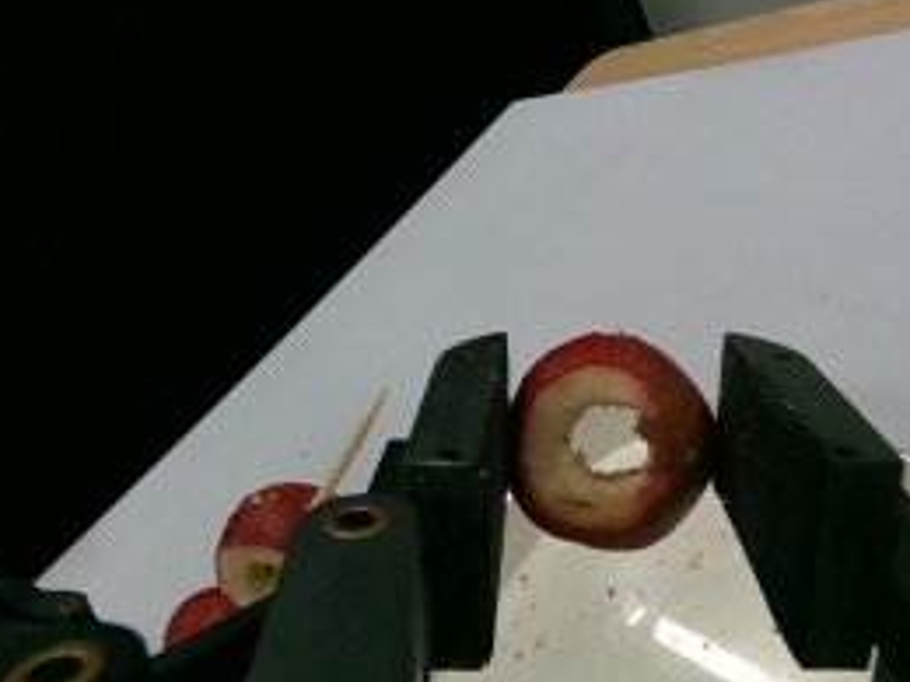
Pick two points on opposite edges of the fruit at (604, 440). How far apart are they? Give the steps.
Real size ≈ 2.3 cm
Edge pixels: (512, 440), (712, 440)
Apparent size = 712 - 512 = 200 px
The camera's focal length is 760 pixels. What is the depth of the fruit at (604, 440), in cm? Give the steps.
Distance = focal length * real size / apparent size = 760 * 2.3 / 200 = 8.7 cm
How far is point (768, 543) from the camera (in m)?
0.085
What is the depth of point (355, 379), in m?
0.436
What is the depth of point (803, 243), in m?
0.297
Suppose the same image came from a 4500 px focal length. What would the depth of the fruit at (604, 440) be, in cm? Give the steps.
Distance = focal length * real size / apparent size = 4500 * 2.3 / 200 = 51.8 cm
